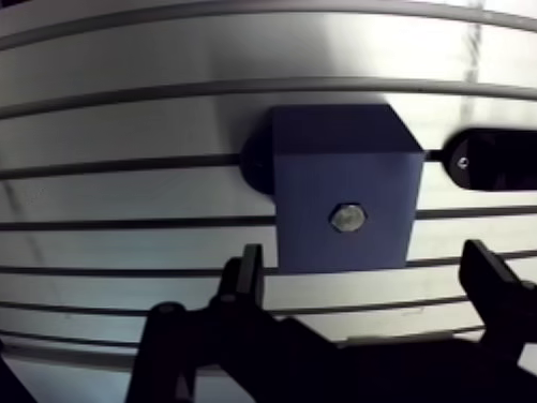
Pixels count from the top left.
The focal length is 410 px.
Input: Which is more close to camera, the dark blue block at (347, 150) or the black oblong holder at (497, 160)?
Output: It's the dark blue block.
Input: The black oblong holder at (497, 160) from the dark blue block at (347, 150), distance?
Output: I get 4.8in.
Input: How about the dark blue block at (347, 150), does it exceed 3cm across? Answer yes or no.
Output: Yes.
